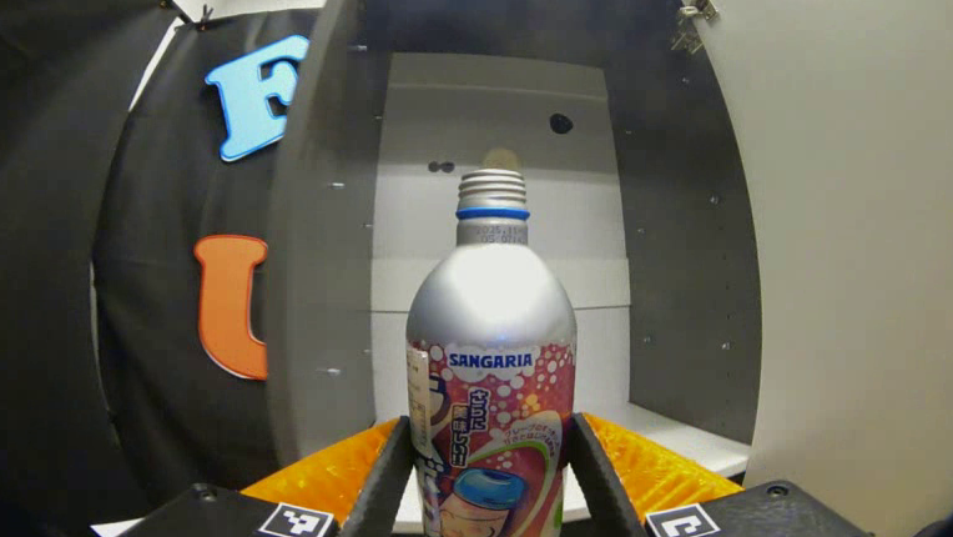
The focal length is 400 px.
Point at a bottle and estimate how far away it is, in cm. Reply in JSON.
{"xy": [492, 331], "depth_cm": 11.3}
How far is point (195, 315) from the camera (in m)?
0.521
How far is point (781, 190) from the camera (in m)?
0.249
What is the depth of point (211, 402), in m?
0.483
